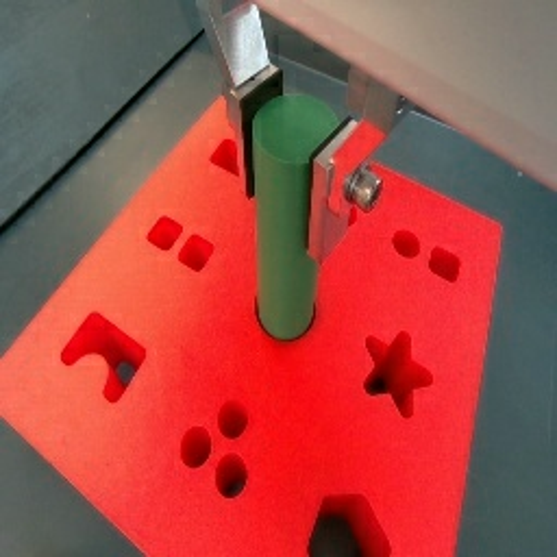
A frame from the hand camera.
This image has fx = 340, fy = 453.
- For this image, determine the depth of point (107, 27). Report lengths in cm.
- About 34.3 centimeters.
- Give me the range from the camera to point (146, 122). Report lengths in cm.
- About 34.1 centimeters.
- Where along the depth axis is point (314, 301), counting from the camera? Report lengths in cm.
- About 18.4 centimeters.
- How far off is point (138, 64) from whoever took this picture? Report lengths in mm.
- About 358 millimeters.
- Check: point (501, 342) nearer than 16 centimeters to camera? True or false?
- False.
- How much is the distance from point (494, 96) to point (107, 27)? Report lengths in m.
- About 0.388 meters.
